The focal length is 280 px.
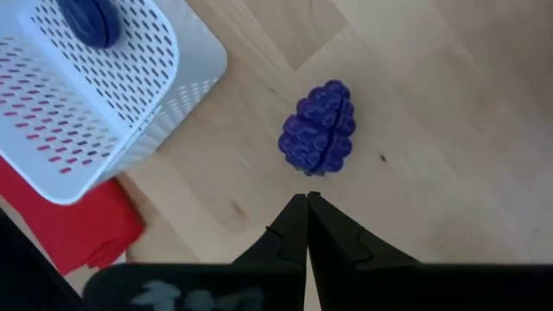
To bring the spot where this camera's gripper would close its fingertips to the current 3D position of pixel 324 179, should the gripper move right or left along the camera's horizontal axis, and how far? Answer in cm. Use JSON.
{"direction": "right", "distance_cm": 2.6}

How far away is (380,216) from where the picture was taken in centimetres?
22.4

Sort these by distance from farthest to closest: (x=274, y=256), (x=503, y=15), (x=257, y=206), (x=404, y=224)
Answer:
(x=257, y=206) → (x=404, y=224) → (x=503, y=15) → (x=274, y=256)

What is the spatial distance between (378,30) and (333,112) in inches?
2.52

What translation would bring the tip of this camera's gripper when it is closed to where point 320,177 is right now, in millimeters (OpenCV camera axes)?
(23, -1, 116)

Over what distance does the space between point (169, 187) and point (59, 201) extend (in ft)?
0.298

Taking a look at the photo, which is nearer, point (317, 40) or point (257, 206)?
point (317, 40)

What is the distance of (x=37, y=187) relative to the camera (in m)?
0.183

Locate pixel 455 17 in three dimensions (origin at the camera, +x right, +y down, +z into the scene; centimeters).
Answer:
(11.1, -8.6, 17.4)

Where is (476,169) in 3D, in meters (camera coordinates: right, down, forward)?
(0.140, 0.010, 0.198)

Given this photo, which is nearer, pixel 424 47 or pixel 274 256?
pixel 274 256

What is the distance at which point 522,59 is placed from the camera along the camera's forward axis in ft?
0.568

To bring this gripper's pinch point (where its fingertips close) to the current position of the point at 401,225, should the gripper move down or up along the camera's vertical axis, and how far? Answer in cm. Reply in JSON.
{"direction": "down", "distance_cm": 3.6}

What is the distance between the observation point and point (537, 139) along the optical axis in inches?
7.25

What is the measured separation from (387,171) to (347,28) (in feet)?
0.348

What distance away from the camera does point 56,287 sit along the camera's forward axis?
340mm

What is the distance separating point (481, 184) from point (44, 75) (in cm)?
35.9

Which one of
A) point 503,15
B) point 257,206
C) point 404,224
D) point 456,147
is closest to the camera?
point 503,15

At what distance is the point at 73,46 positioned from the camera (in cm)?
23.9

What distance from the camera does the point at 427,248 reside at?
22.3 cm

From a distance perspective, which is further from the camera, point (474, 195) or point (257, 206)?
point (257, 206)

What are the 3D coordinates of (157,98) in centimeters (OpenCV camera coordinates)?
(-6.2, -2.9, 14.4)

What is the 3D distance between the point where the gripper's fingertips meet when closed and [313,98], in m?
0.096

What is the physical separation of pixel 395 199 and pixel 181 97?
0.563 feet

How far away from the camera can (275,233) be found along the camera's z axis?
0.072 metres

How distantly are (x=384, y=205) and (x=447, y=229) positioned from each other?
1.96 inches

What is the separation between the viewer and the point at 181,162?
25.0cm
